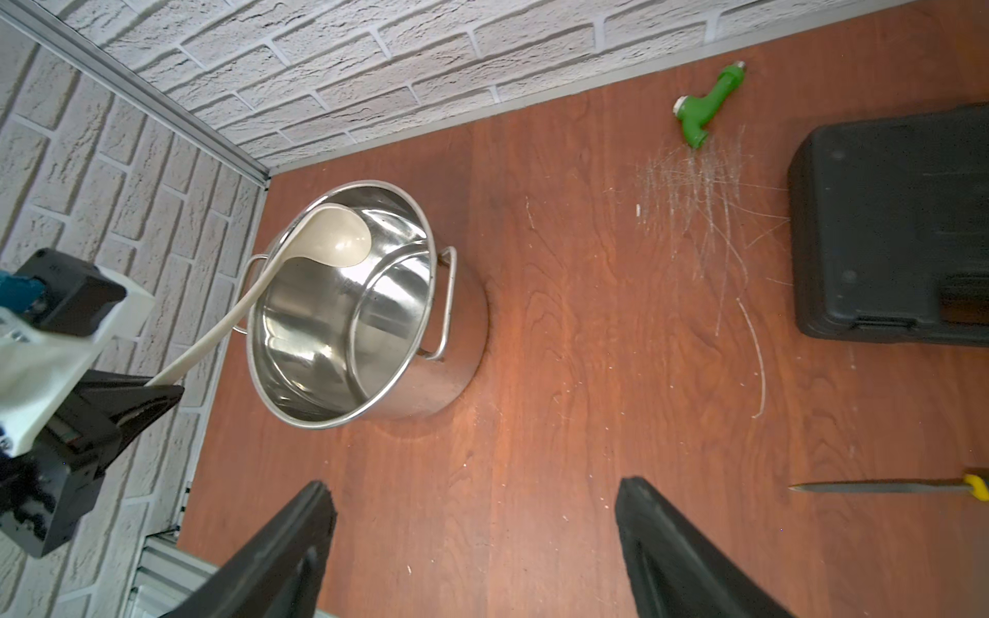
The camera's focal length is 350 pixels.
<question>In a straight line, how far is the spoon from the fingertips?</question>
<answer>Approximately 17.1 inches.</answer>
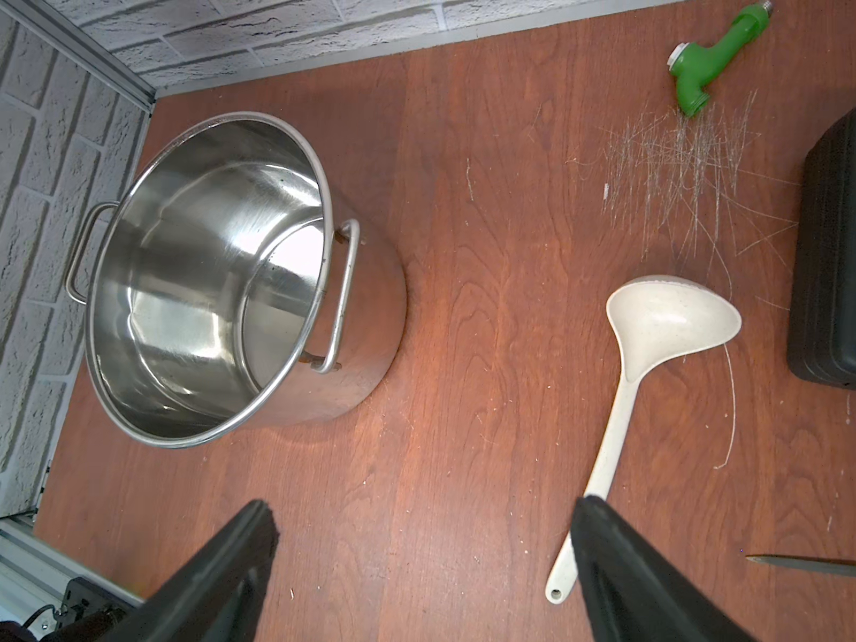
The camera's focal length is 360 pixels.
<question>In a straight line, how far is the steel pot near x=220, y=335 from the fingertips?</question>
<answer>Approximately 17.6 inches.</answer>
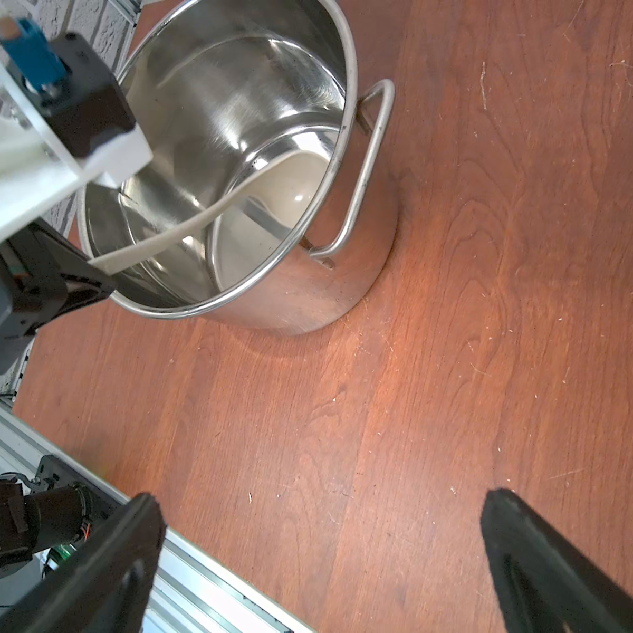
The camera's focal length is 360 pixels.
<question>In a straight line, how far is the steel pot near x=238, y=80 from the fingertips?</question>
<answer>Approximately 15.9 inches.</answer>
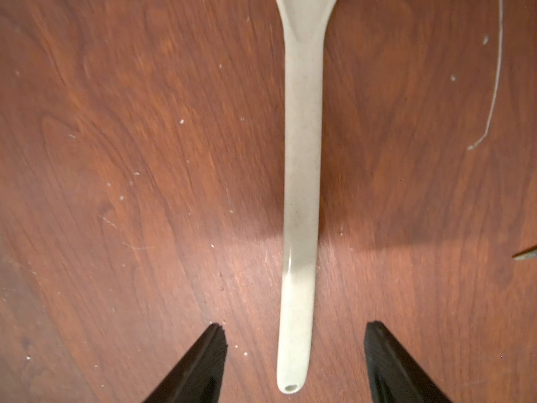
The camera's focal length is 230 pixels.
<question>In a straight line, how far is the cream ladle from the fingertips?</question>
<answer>Approximately 4.7 inches.</answer>
